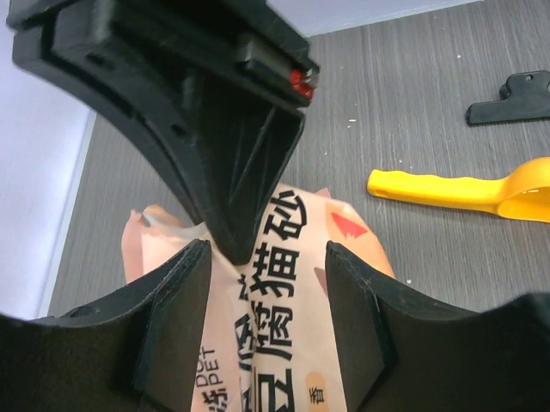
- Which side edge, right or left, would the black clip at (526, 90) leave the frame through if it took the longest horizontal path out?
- left
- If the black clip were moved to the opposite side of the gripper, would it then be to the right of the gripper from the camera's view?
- no
